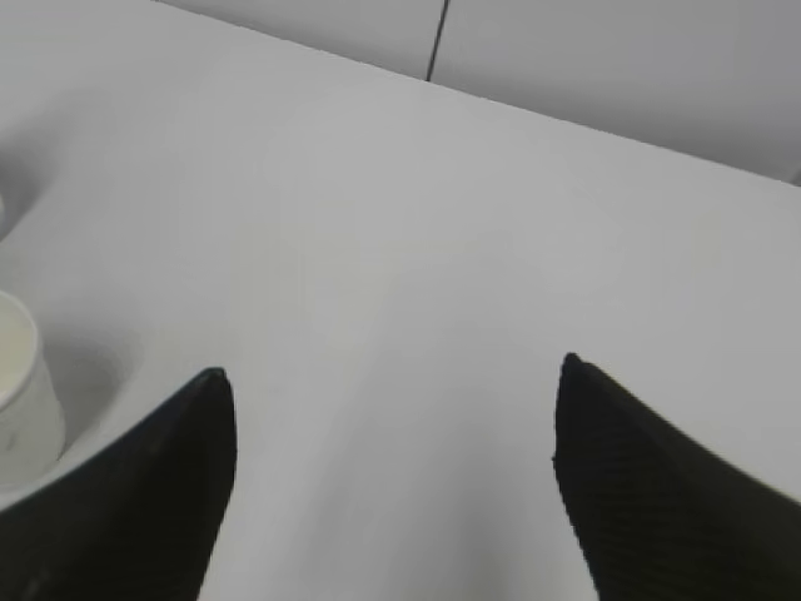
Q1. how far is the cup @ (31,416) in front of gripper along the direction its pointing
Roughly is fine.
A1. Along where the gripper points, the separation between its tips and the cup @ (31,416) is 133 mm.

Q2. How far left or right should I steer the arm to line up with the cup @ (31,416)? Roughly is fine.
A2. Centering the tool tip on the cup @ (31,416) calls for a sideways translation of 162 mm left.

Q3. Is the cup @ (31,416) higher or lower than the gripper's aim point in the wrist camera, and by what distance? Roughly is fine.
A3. In the gripper frame, the vertical correction needed to align with the cup @ (31,416) is 99 mm down.

